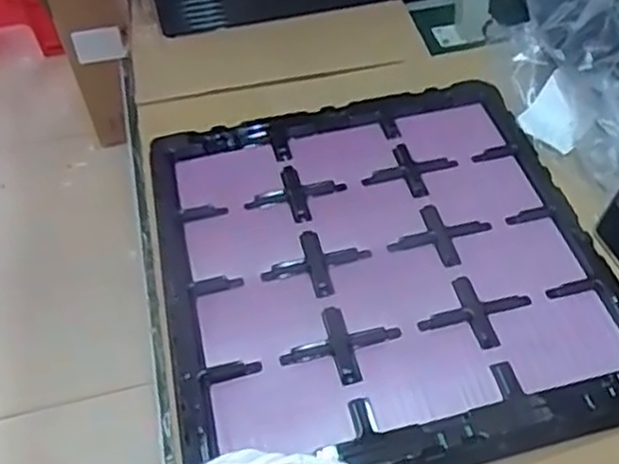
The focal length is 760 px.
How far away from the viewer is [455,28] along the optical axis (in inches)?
35.00

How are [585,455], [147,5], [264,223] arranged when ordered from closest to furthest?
[585,455] → [264,223] → [147,5]

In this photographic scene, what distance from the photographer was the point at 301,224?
63.8cm

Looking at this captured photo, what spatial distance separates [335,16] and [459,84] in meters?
0.205

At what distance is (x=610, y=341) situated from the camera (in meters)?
0.535

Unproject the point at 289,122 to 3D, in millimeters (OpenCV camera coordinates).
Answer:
(-19, -103, 723)

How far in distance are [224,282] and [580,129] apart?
1.173 ft

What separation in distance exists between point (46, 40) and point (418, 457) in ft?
5.929

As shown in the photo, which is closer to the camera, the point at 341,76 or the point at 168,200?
the point at 168,200

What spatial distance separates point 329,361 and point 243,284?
0.330 feet

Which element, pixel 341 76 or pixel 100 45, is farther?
pixel 100 45

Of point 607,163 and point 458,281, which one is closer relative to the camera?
point 458,281

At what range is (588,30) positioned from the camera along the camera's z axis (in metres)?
0.667

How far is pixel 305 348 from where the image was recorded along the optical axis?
552 millimetres

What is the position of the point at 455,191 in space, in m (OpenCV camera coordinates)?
(0.127, -0.036, 0.652)

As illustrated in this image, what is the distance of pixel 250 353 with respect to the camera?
0.554 m

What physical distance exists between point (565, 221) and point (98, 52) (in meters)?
1.267

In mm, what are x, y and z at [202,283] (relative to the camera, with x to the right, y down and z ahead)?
(-82, 40, 599)

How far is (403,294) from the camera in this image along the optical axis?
0.579 meters

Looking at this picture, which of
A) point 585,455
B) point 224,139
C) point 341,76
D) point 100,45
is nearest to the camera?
point 585,455

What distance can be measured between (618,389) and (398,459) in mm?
162

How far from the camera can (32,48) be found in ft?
6.728

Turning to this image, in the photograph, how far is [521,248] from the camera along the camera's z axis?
1.983 feet
